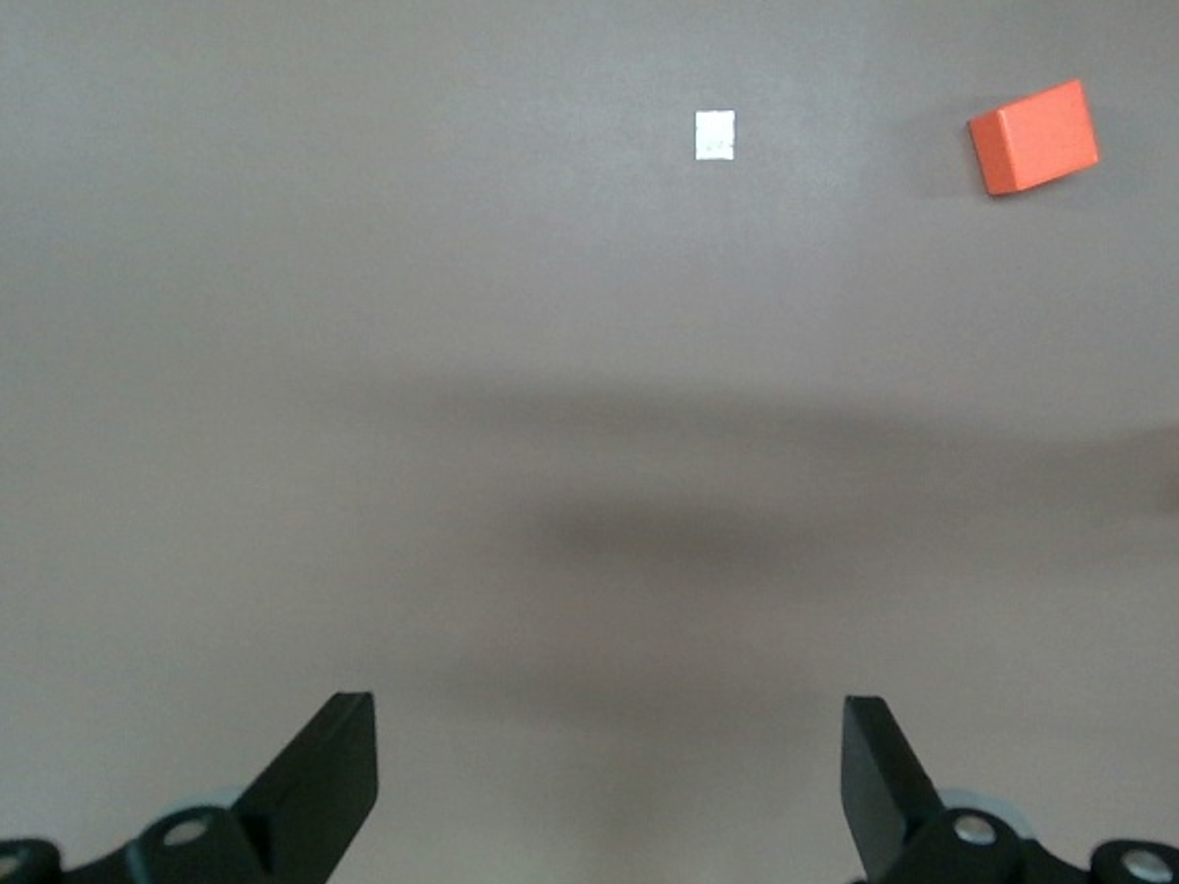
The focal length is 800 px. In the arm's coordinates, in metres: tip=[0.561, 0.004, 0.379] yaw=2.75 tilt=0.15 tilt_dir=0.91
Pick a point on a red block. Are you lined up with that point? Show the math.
Red block: at (1034, 140)
Going straight down, the gripper lands at: (669, 372)
Error right in the picture ~ 0.217 m
Error up in the picture ~ 0.143 m
Picture right, in the arm's axes = (cos(yaw), sin(yaw)) = (cos(2.75), sin(2.75)) = (-0.924, 0.382)
Picture up, in the arm's axes = (-sin(yaw), cos(yaw)) = (-0.382, -0.924)
Move = error right * picture right + error up * picture up = 0.217 * (-0.924, 0.382) + 0.143 * (-0.382, -0.924) = (-0.255, -0.049) m
New position = tip + move = (0.561, 0.004) + (-0.255, -0.049) = (0.306, -0.045) m
Length of the move = sqrt((-0.255)**2 + (-0.049)**2) = 0.260 m
Lined up (within 0.02 m)? 0.260 >= 0.02, so no
